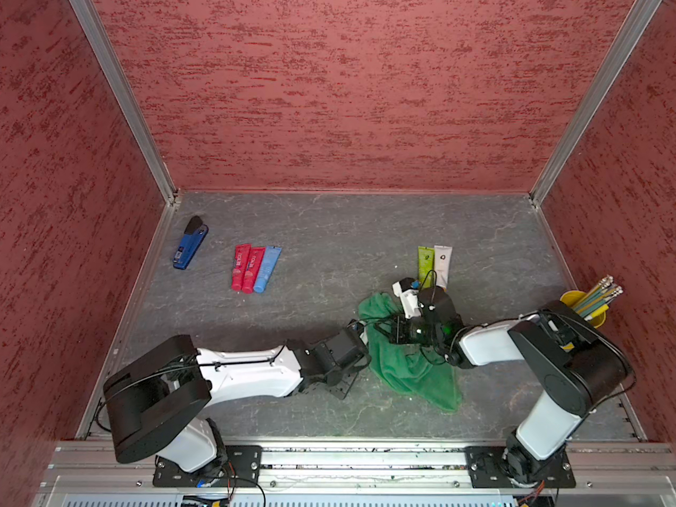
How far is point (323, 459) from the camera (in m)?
0.776
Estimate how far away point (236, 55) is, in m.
0.912
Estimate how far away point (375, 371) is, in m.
0.869
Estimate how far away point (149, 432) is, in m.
0.426
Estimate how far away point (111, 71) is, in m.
0.929
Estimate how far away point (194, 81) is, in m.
0.969
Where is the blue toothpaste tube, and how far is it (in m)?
(270, 258), 1.061 m
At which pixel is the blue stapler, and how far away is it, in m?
(196, 231), 1.122 m
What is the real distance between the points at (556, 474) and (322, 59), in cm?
100.4
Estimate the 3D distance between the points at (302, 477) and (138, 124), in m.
0.945
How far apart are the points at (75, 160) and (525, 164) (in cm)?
119.5
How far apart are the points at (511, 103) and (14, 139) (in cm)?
109.2
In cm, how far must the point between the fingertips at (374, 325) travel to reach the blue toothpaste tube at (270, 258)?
33.8
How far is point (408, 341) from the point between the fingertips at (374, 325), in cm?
11.3
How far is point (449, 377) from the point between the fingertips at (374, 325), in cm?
20.3
